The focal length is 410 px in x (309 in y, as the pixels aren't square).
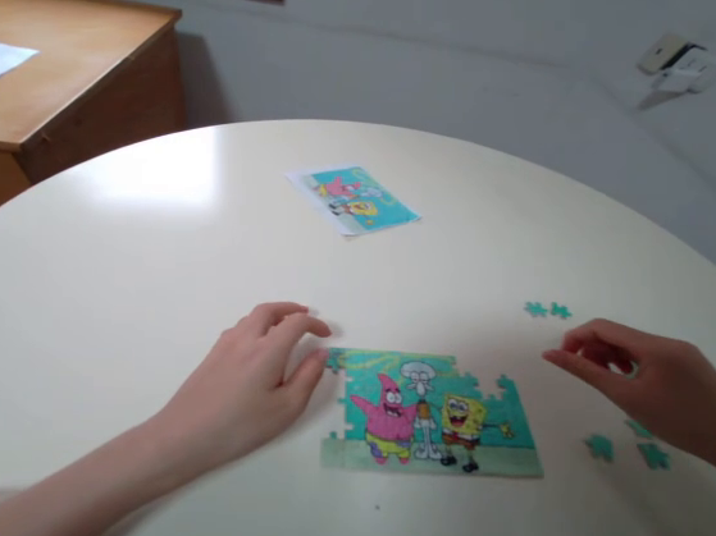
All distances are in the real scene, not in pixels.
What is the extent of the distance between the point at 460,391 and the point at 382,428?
0.07 m

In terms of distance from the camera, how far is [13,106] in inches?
19.00

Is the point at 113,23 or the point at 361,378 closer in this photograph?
the point at 361,378

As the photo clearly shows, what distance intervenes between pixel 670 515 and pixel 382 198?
0.40m

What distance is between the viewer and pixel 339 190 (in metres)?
0.46

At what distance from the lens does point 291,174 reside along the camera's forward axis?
462 mm

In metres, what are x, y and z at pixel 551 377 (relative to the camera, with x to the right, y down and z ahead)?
(0.154, 0.115, 0.354)

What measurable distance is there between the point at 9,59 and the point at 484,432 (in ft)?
2.85

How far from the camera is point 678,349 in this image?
0.843 feet

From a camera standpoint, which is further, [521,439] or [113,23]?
[113,23]

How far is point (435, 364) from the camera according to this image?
0.33m

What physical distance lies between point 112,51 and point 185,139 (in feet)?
1.25

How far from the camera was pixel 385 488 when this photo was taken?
267mm

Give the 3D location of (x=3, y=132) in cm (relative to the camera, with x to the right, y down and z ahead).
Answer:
(-42.5, -21.6, 44.7)

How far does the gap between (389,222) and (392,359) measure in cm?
19.6

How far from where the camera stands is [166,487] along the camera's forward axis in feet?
0.65

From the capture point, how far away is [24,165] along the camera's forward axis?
1.581 ft

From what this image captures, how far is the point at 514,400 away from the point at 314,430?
0.15 meters

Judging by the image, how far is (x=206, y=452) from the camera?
0.20 metres

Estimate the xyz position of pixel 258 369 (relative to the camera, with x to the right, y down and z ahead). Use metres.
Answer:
(-0.055, 0.072, 0.226)
